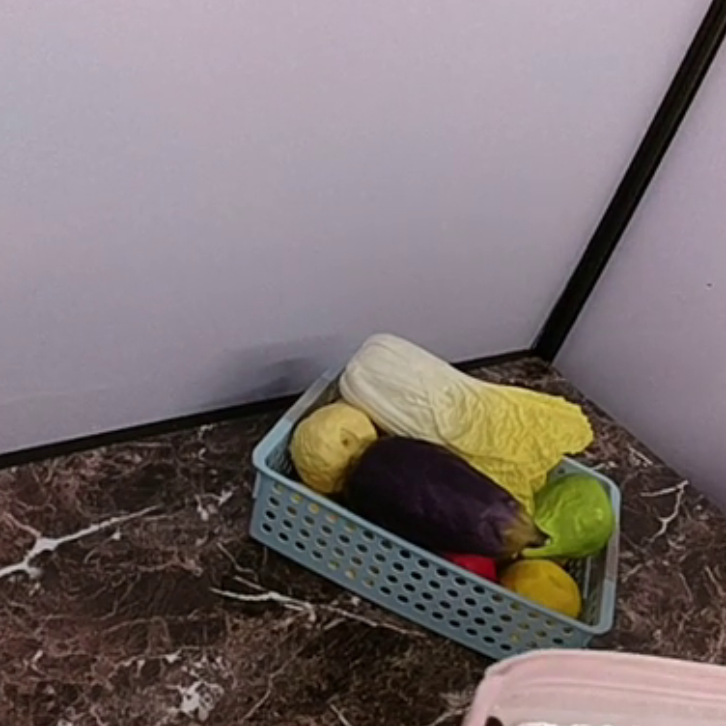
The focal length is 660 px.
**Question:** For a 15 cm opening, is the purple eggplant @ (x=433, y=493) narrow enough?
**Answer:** Yes

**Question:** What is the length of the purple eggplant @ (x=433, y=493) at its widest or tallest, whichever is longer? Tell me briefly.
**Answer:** close to 13.3 cm

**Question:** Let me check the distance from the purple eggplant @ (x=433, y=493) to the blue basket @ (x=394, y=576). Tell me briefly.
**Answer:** Looks like 8.4 cm.

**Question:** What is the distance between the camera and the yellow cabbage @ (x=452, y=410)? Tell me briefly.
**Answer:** That's 51.0 cm.

